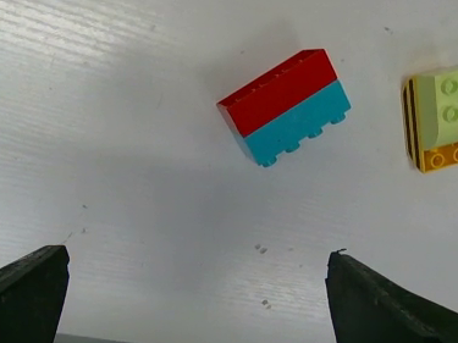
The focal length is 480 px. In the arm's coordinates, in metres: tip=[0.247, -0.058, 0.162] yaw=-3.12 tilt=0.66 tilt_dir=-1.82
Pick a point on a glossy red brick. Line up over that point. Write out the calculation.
Glossy red brick: pixel (304, 73)
Spot straight below the gripper: (154, 173)
Error right in the image ≈ 0.081 m
Error up in the image ≈ 0.060 m
Image right, in the arm's axes = (cos(yaw), sin(yaw)) = (cos(-3.12), sin(-3.12)) = (-1.000, -0.022)
Image up, in the arm's axes = (-sin(yaw), cos(yaw)) = (0.022, -1.000)
Move = error right * image right + error up * image up = 0.081 * (-1.000, -0.022) + 0.060 * (0.022, -1.000) = (-0.080, -0.062) m
Goal = tip + move = (0.247, -0.058) + (-0.080, -0.062) = (0.167, -0.120) m
Distance to move = sqrt((-0.080)^2 + (-0.062)^2) = 0.101 m
Already lined up (within 0.02 m)? 0.101 >= 0.02, so no
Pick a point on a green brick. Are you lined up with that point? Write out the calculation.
Green brick: pixel (451, 93)
Spot straight below the gripper: (154, 173)
Error right in the image ≈ 0.168 m
Error up in the image ≈ 0.050 m
Image right, in the arm's axes = (cos(yaw), sin(yaw)) = (cos(-3.12), sin(-3.12)) = (-1.000, -0.022)
Image up, in the arm's axes = (-sin(yaw), cos(yaw)) = (0.022, -1.000)
Move = error right * image right + error up * image up = 0.168 * (-1.000, -0.022) + 0.050 * (0.022, -1.000) = (-0.167, -0.054) m
Goal = tip + move = (0.247, -0.058) + (-0.167, -0.054) = (0.080, -0.112) m
Distance to move = sqrt((-0.167)^2 + (-0.054)^2) = 0.176 m
Lined up (within 0.02 m)? 0.176 >= 0.02, so no
